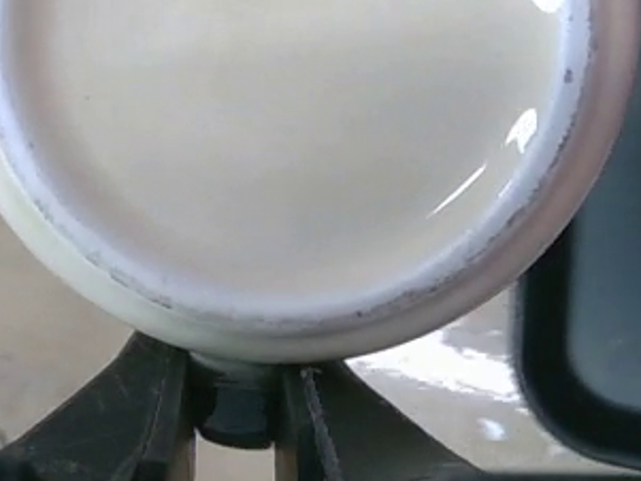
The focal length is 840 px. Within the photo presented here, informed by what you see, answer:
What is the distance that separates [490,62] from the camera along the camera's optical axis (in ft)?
0.318

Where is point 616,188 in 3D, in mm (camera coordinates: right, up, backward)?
(113, 20, -332)

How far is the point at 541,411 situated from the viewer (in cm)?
33.0

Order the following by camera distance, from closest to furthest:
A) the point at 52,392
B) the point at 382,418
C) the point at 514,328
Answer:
1. the point at 382,418
2. the point at 514,328
3. the point at 52,392

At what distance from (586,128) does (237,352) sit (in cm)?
4.9

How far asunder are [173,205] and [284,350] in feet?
0.074

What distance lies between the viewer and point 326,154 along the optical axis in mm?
100

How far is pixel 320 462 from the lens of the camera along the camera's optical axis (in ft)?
0.251

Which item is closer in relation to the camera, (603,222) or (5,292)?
(603,222)

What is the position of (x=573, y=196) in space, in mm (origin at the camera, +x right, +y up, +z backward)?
(30, 5, -101)

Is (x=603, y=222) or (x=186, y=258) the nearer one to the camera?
(x=186, y=258)

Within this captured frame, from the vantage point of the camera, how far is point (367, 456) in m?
0.080

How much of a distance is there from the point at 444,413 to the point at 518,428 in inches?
1.29

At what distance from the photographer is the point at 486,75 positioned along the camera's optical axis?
3.83 inches

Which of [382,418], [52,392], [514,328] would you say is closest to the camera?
[382,418]

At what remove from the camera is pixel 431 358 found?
37.7 centimetres

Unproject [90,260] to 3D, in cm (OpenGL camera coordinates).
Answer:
(-2.8, -0.2, -10.0)

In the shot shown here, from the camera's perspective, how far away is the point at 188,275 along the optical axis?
10.2cm

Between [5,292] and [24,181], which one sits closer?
[24,181]

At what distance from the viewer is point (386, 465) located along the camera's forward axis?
3.05 inches

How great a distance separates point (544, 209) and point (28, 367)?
1.548 ft

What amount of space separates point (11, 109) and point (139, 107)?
0.015m

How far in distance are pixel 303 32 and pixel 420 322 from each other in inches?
1.48
